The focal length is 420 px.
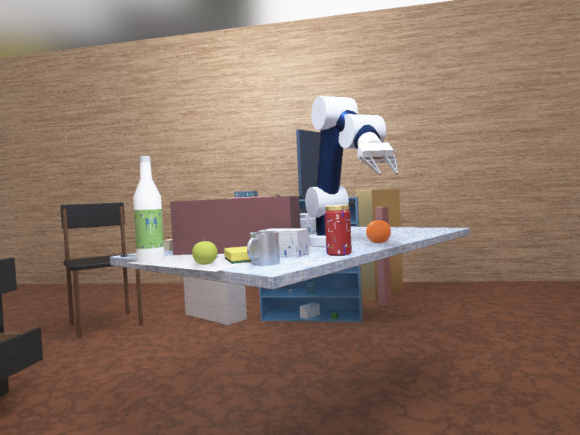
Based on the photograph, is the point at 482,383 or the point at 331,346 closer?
the point at 482,383

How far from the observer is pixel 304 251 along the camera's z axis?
1182mm

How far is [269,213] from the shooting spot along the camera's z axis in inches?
50.61

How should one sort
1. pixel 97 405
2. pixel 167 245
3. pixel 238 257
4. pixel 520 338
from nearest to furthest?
pixel 238 257, pixel 167 245, pixel 97 405, pixel 520 338

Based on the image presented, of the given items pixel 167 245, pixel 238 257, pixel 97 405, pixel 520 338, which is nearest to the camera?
pixel 238 257

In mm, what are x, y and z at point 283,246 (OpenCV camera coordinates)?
(-17, 80, 1171)

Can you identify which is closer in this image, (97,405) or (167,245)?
(167,245)

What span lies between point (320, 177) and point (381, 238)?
281mm

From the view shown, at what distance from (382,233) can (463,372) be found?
0.97 m

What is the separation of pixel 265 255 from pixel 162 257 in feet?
1.15

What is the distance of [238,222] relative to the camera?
1299mm

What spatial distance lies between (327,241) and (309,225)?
39.9cm

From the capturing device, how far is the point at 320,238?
136.4 centimetres

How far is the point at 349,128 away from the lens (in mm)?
1261

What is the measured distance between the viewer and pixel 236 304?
2841 mm

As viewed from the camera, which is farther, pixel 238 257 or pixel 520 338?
pixel 520 338

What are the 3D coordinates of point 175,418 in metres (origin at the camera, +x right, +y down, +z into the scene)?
(-0.437, 0.771, 1.612)

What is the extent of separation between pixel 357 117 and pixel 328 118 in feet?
0.29

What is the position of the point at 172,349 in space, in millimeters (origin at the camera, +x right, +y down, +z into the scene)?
(-665, 747, 2375)

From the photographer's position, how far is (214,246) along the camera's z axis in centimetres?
109.5

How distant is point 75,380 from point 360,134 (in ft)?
5.83

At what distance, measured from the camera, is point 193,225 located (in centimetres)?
131.9

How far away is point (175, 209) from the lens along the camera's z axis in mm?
1324
